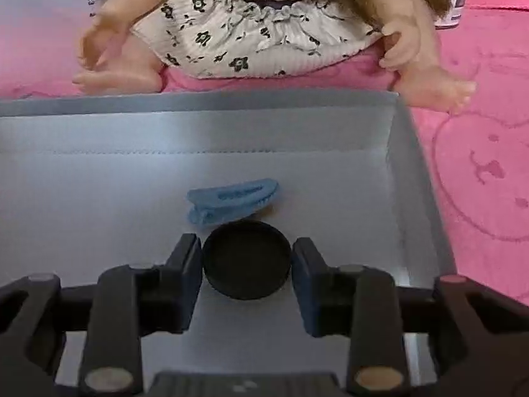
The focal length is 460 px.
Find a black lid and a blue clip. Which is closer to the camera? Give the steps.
Black lid: pixel (245, 256), depth ≈ 16.4 cm
Blue clip: pixel (228, 203), depth ≈ 18.5 cm
Comparison: 16.4 < 18.5
Answer: black lid
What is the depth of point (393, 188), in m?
0.191
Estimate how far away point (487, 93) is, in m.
0.235
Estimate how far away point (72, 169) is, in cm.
21.2
